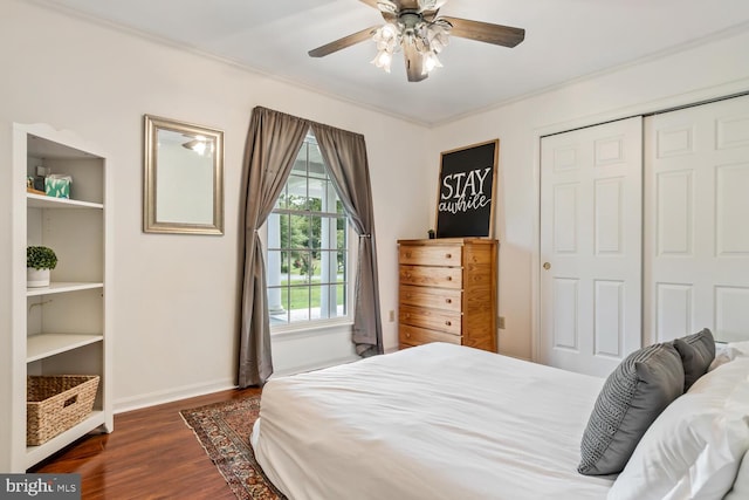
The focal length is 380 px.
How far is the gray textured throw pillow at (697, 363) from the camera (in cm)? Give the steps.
Opposite edges: (675, 339), (686, 391)
Physical span ≈ 18.3 cm
Apparent span = √((686 − 675)² + (391 − 339)²) = 53 px
Distance = focal length × physical span / apparent span = 380 × 18.3 / 53 = 131.2 cm
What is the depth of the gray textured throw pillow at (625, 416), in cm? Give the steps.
Opposite edges: (675, 348), (577, 471)
Physical span ≈ 42.4 cm
Apparent span = √((675 − 577)² + (471 − 348)²) = 157 px
Distance = focal length × physical span / apparent span = 380 × 42.4 / 157 = 102.6 cm
